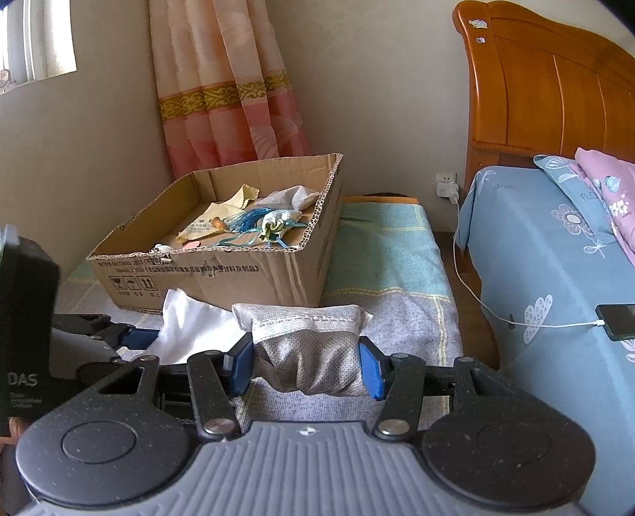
Of the grey pouch near (305, 349) and the wall socket near (446, 184), the one sitting further away is the wall socket.
Point (275, 406) sits 19 cm from the camera.
Going straight from the wall socket near (446, 184) to the grey pouch near (305, 349) covers 112 cm.
The camera sees point (377, 367) at a depth of 10 cm.
The distance between the lens and point (364, 207) is 40 cm.
In this image, the depth of point (182, 151) is roughly 68 cm.
The picture puts point (229, 38) at a depth of 53 cm.
